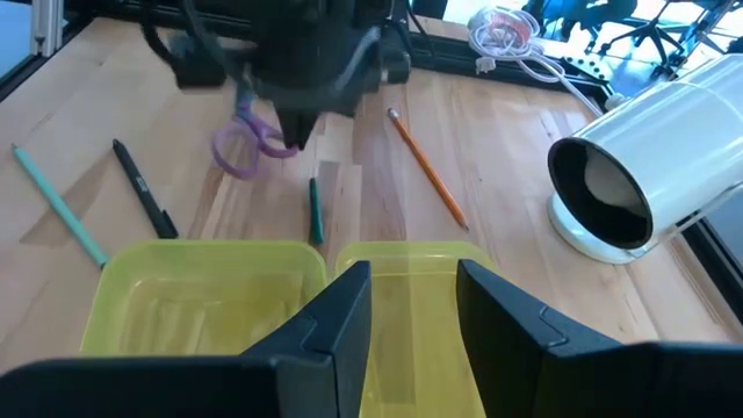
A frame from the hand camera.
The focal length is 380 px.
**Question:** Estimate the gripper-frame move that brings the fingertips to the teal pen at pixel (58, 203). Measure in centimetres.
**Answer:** left 26.9; down 4.5; forward 18.6

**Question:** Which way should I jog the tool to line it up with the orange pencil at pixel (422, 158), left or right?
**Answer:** right

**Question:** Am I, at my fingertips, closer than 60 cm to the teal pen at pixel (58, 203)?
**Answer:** yes

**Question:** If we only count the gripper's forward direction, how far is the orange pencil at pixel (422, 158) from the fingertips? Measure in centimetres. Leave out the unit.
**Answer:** 31.3

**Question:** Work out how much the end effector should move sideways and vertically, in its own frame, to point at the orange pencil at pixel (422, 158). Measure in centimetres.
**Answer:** right 3.6; down 3.7

